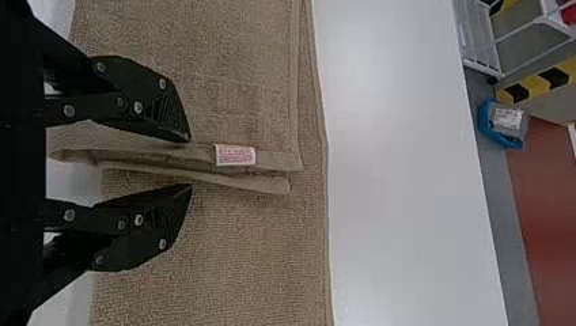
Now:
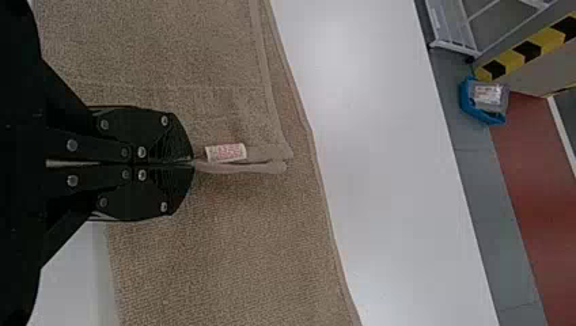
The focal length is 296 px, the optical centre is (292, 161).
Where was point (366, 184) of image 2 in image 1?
[398, 223]
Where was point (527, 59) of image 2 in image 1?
[553, 86]
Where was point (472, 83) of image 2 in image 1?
[492, 105]
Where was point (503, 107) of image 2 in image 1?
[522, 133]
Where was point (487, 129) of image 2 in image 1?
[503, 152]
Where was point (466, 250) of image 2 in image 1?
[491, 297]
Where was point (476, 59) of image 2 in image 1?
[498, 80]
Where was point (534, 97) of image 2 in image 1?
[554, 124]
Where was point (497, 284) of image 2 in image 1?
hidden
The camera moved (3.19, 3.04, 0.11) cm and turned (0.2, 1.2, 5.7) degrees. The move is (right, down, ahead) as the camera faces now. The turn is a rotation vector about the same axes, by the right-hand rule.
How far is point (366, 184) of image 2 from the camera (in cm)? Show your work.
Same point in image 1: (398, 223)
Lens distortion: small
Corrected for the turn = (398, 223) rotated by (-0.2, -1.2, -5.7) degrees = (397, 213)
Parallax in x = 397 - 366 = 31 px
Pixels from centre = 397 - 292 = 105 px
Depth = (focal length * move right - pixels from centre * move ahead) / parallax = (296 * 3.19 - 105 * 0.11) / 31 = (944.24 - 11.55) / 31 = 932.69 / 31 = 30.1 cm
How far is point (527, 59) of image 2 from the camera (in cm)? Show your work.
Same point in image 1: (553, 86)
Lens distortion: small
Corrected for the turn = (553, 86) rotated by (-0.2, -1.2, -5.7) degrees = (533, 64)
Parallax in x = 533 - 527 = 6 px, too small to triangulate
Depth ≈ 173.3 cm
